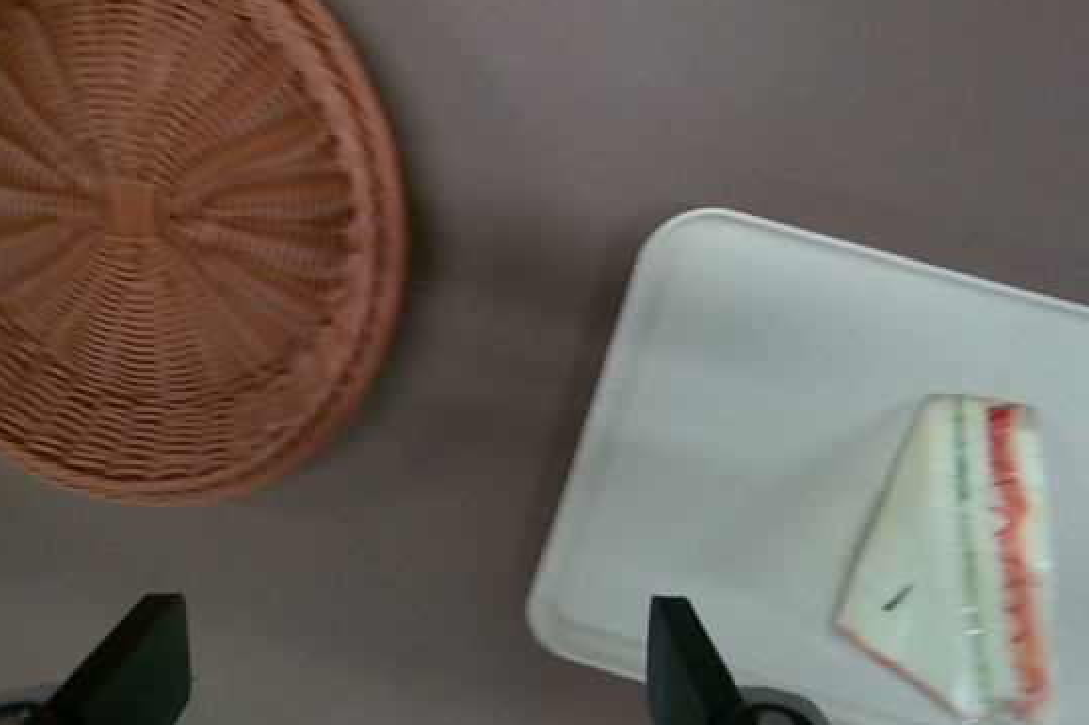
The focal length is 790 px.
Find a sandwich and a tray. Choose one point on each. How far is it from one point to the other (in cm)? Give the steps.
Sandwich: at (962, 548), depth ≈ 38.7 cm
Tray: at (740, 406), depth ≈ 39.8 cm
Difference in the image plane ≈ 12.9 cm
Depth difference = 39.8 - 38.7 = 1.1 cm
Straight-line distance = √(difference in the image plane² + depth difference²) = √(12.9² + 1.1²) = 12.9 cm
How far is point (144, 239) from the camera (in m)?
0.40
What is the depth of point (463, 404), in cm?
41.9
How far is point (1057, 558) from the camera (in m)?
0.40
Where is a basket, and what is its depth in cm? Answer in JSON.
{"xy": [114, 184], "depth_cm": 39.5}
